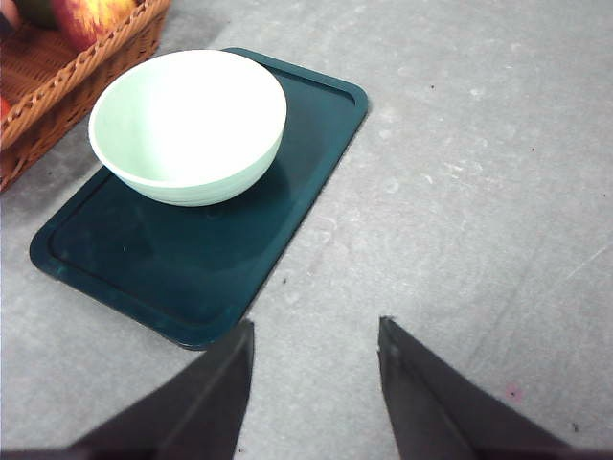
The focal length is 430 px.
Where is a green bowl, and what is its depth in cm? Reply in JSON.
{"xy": [189, 126], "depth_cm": 35.0}
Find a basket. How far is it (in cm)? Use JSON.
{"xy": [87, 72], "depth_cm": 33.5}
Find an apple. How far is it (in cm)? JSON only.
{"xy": [91, 14], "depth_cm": 36.0}
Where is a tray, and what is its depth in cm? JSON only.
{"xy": [145, 269], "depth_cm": 30.1}
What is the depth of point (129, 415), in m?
0.076
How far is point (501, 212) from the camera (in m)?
0.332
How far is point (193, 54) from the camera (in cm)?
33.4
